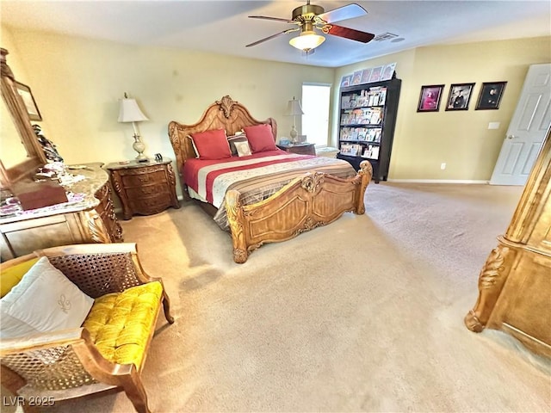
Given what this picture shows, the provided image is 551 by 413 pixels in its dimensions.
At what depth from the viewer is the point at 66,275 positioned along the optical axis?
4.24ft

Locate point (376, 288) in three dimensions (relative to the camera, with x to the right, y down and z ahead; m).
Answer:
(0.83, 0.67, 1.86)

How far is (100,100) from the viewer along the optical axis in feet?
9.73

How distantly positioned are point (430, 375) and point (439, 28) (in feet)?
12.2

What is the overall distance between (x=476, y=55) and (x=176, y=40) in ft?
14.8

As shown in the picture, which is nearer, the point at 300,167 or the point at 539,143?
the point at 300,167

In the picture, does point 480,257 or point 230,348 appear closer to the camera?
point 230,348

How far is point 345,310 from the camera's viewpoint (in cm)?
168

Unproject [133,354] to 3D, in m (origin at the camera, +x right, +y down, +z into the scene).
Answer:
(-0.64, 0.67, 1.02)

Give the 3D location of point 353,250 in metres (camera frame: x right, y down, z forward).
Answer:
(0.81, 0.46, 2.37)

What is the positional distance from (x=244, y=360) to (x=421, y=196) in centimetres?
371

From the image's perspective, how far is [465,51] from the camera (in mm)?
3648

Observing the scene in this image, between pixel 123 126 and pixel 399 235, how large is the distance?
12.7 feet

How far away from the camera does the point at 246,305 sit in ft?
5.70

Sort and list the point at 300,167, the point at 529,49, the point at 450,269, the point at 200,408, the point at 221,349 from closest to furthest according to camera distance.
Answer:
the point at 200,408 < the point at 221,349 < the point at 450,269 < the point at 300,167 < the point at 529,49

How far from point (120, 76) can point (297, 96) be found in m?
3.06

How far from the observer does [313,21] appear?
6.29 ft

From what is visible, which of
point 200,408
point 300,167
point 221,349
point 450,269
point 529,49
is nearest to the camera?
point 200,408

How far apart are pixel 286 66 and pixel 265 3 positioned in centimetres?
247

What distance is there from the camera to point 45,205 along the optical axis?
1.38m

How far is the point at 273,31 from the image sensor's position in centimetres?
269

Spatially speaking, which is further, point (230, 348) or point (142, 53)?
point (142, 53)

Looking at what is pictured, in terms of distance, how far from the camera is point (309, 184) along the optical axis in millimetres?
2461
